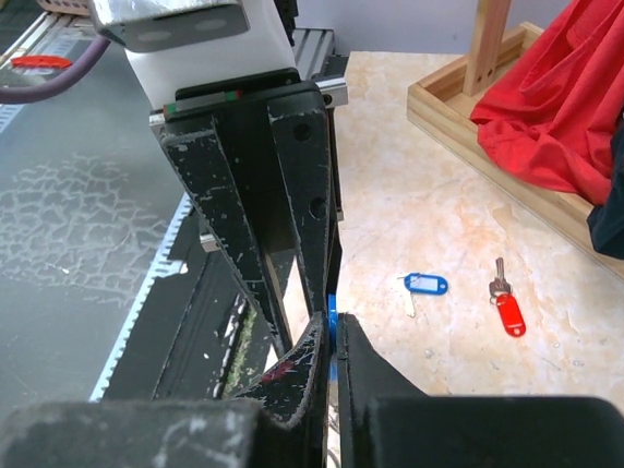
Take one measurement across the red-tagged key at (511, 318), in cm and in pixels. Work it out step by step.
Real size ≈ 4.8 cm
Endpoints: (503, 293), (518, 337)
Apparent size = √((518 - 503)² + (337 - 293)²) = 46 px
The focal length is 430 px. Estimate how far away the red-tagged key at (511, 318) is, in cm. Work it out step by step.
Depth = focal length × real size / apparent size = 430 × 4.8 / 46 = 44.9 cm
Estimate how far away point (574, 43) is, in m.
0.457
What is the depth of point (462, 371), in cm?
42.4
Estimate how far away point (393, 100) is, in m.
0.640
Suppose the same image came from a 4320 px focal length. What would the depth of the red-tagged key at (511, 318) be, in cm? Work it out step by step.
Depth = focal length × real size / apparent size = 4320 × 4.8 / 46 = 450.8 cm
